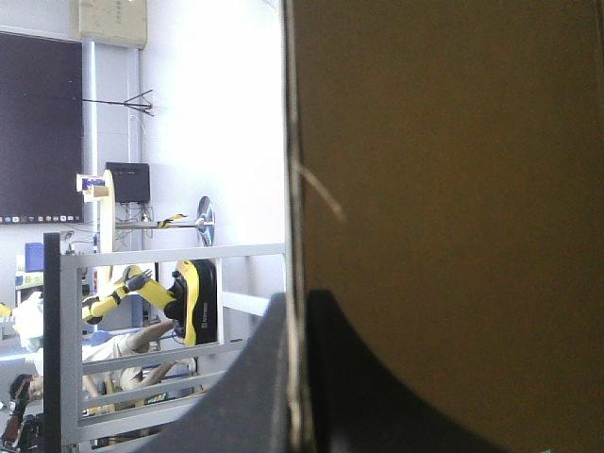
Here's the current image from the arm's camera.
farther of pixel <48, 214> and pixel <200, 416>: pixel <48, 214>
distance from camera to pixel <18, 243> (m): 3.99
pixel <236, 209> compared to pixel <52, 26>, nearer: pixel <236, 209>
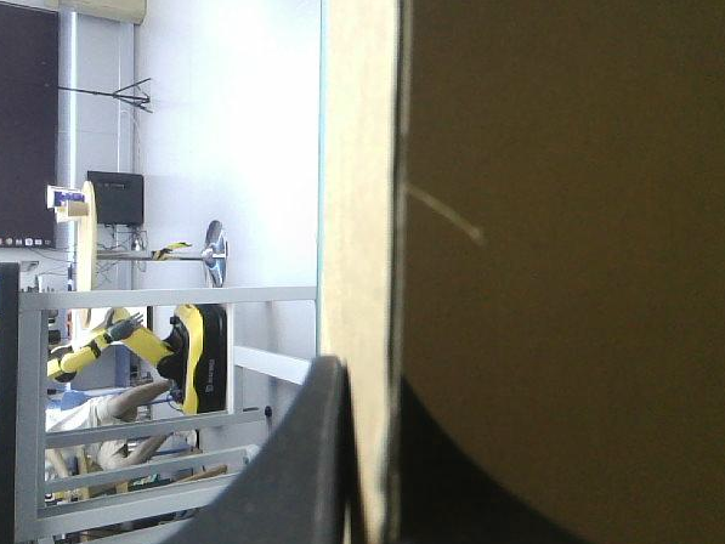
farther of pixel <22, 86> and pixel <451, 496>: pixel <22, 86>
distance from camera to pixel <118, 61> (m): 4.14
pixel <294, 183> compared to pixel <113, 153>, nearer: pixel <294, 183>
